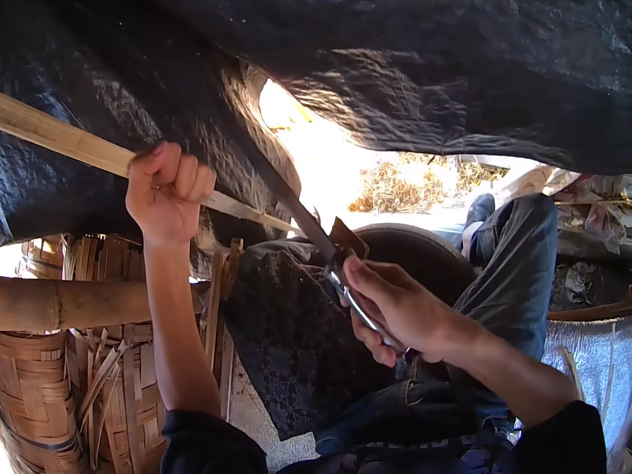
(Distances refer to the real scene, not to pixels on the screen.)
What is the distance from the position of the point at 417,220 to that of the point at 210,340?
2.665 feet

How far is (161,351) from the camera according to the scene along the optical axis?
247mm

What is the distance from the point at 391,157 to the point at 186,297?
1027mm

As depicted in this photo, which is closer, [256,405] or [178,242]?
[178,242]

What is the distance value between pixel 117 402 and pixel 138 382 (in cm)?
7.8

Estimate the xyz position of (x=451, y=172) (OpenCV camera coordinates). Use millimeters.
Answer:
(569, -258, 1027)

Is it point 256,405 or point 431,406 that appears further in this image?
point 256,405

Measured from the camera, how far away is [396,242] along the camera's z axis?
0.739m

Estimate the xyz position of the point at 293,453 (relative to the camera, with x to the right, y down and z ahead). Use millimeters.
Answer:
(-41, 518, 502)

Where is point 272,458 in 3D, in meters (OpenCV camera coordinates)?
(-0.098, 0.570, 0.523)

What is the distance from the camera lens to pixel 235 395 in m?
0.593

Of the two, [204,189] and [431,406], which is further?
[431,406]

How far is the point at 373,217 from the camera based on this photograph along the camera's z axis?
1.055 m

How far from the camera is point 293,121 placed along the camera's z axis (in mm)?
1351

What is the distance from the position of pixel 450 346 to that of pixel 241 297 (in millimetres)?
411

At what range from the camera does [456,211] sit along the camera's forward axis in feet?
3.274

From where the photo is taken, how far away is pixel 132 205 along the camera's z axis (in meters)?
0.170

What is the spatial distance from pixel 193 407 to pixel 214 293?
0.375 metres

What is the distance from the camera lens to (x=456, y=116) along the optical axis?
0.433 meters

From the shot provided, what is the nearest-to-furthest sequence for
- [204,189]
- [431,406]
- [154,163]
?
[154,163]
[204,189]
[431,406]

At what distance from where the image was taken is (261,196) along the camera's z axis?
0.690 m

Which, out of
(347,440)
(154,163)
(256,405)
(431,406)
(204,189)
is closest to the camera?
(154,163)

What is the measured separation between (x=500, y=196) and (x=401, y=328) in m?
0.988
